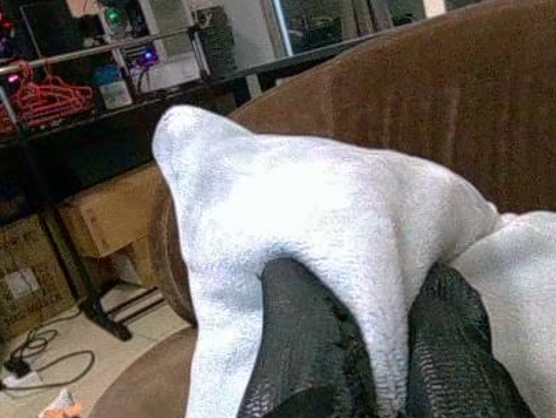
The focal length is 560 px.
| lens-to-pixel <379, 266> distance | 75 mm. |
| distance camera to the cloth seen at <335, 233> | 82 mm. |
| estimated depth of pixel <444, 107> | 686 mm. |
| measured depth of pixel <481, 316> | 72 mm. |
